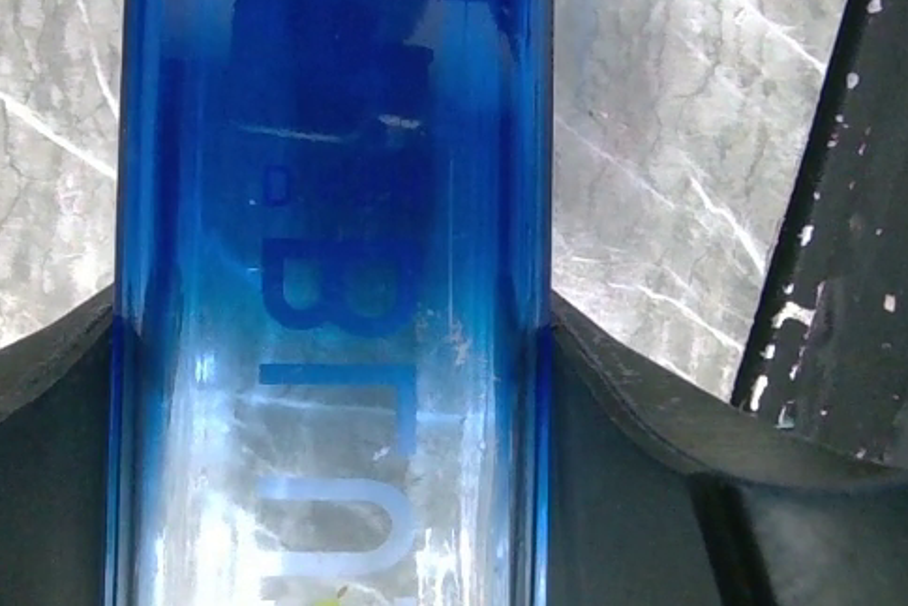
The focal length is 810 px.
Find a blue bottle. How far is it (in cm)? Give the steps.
Position in the image: (331, 376)
Edges: (122, 185), (548, 193)
Size in the image = √((548 − 122)² + (193 − 185)²) = 426 px
True size ≈ 5.4 cm
Distance = focal length × true size ÷ size in the image = 810 × 5.4 ÷ 426 = 10.3 cm
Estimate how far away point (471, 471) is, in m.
0.102
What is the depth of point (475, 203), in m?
0.102
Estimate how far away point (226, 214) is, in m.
0.100
